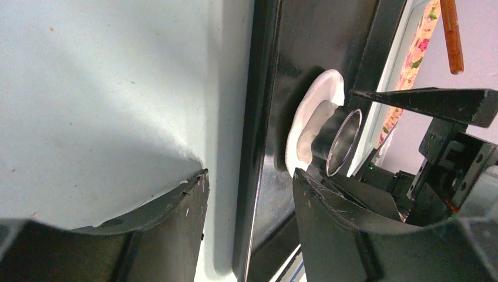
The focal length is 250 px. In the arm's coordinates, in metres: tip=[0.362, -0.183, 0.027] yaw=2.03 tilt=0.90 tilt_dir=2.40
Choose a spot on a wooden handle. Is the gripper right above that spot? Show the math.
Wooden handle: pixel (453, 40)
Spot straight below the gripper: (223, 160)
Gap right in the picture ≈ 0.382 m
Gap up in the picture ≈ 0.021 m
Picture right, in the arm's axes = (cos(yaw), sin(yaw)) = (cos(2.03), sin(2.03)) = (-0.443, 0.896)
Picture up, in the arm's axes = (-sin(yaw), cos(yaw)) = (-0.896, -0.443)
Move = gap right · picture right + gap up · picture up = 0.382 · (-0.443, 0.896) + 0.021 · (-0.896, -0.443) = (-0.188, 0.333) m
New position = tip + move = (0.362, -0.183) + (-0.188, 0.333) = (0.174, 0.150) m
Distance to move = √((-0.188)² + 0.333²) = 0.382 m
Lined up (within 0.02 m)? 0.382 ≥ 0.02, so no
